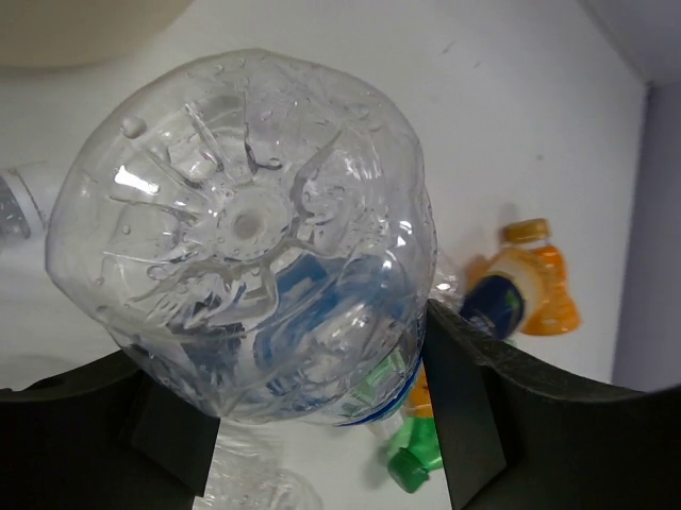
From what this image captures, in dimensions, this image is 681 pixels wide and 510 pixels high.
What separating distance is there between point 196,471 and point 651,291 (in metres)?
0.74

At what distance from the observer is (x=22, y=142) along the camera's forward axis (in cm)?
20.2

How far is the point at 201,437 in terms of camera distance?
11.0cm

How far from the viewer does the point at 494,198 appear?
42.9 centimetres

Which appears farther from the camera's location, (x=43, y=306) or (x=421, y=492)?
(x=421, y=492)

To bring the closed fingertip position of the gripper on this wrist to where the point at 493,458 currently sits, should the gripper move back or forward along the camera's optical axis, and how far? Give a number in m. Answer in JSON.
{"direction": "back", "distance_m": 0.075}

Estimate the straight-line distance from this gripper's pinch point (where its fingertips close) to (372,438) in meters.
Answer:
0.23

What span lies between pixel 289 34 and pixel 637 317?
0.66 m

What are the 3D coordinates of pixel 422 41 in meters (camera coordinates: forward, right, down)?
(0.362, 0.070, -0.192)

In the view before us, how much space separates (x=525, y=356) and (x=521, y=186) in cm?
41.2

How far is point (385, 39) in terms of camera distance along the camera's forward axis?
1.106ft

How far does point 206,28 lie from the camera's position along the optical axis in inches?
9.95

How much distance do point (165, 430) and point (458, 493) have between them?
6.8 cm

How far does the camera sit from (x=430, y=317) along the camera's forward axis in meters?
0.13

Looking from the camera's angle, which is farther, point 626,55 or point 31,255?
point 626,55

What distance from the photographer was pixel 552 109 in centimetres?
49.3

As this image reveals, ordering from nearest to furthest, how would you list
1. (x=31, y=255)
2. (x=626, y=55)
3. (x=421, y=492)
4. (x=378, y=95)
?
(x=31, y=255) → (x=378, y=95) → (x=421, y=492) → (x=626, y=55)

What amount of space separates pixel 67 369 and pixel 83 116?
13.3 cm

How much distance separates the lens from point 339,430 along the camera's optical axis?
321 mm

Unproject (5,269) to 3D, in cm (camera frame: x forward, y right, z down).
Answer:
(20.0, -16.4, 0.4)

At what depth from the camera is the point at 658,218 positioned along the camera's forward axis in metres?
0.66

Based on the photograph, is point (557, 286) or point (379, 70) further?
point (557, 286)

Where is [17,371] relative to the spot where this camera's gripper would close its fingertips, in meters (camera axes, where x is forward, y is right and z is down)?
(0.054, -0.155, 0.038)

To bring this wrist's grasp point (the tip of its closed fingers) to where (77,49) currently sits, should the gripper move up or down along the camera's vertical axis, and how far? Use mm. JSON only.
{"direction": "up", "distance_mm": 113}

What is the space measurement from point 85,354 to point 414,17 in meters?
0.35

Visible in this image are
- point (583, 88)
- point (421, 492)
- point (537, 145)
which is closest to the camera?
point (421, 492)

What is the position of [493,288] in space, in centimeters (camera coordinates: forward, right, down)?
(35.4, 12.8, 2.3)
